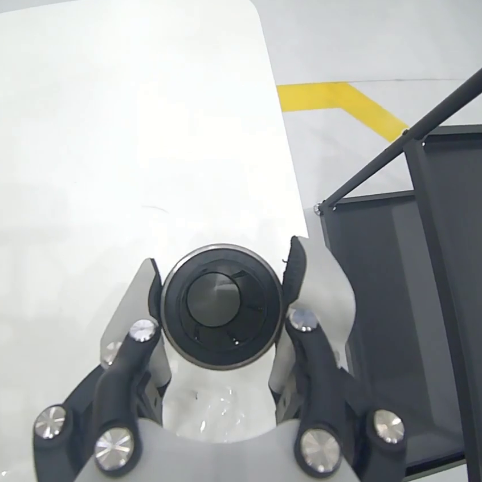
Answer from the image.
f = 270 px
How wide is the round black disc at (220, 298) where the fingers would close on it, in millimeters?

44 millimeters

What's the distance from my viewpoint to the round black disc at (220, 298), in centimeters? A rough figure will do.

10 centimeters

